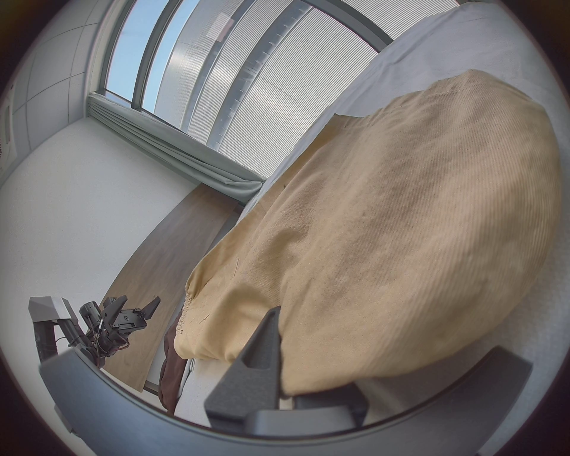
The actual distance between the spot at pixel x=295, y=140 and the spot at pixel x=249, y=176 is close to 45 cm.
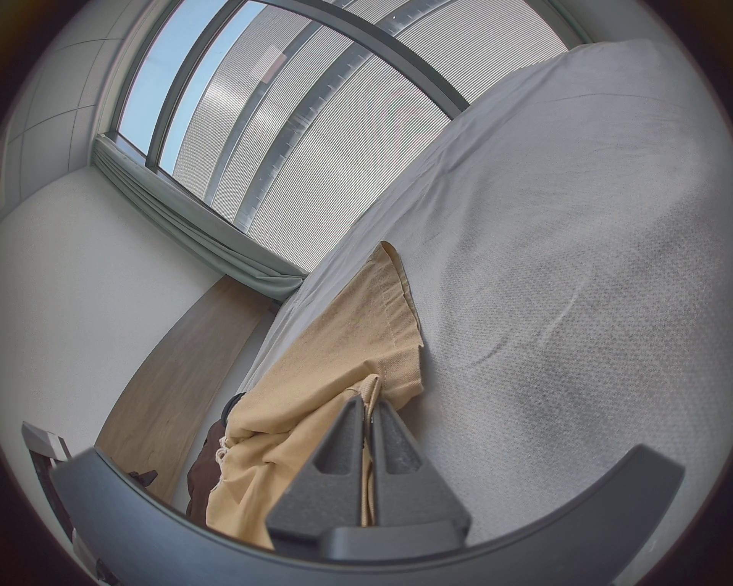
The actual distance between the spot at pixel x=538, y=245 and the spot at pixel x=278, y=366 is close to 26 cm.
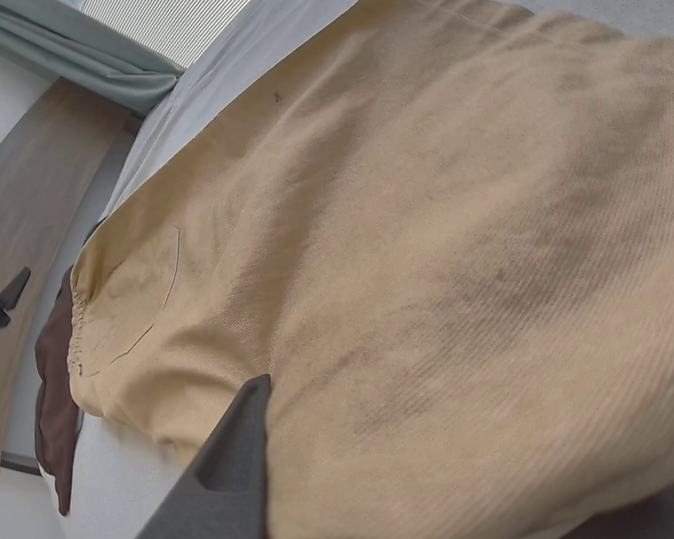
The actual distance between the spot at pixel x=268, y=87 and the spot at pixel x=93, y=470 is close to 44 cm.
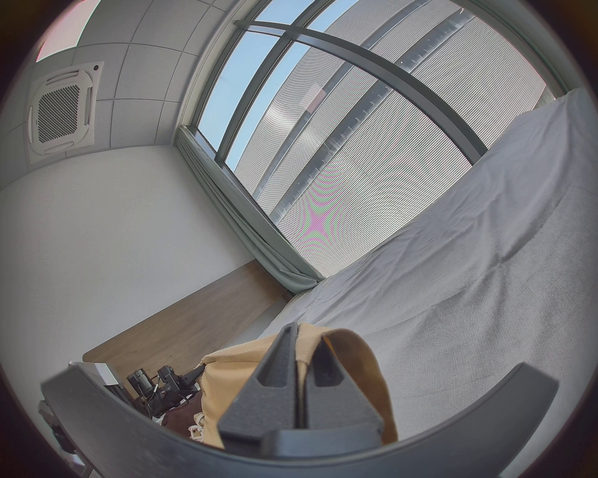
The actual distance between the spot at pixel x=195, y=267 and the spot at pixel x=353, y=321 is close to 113 cm.
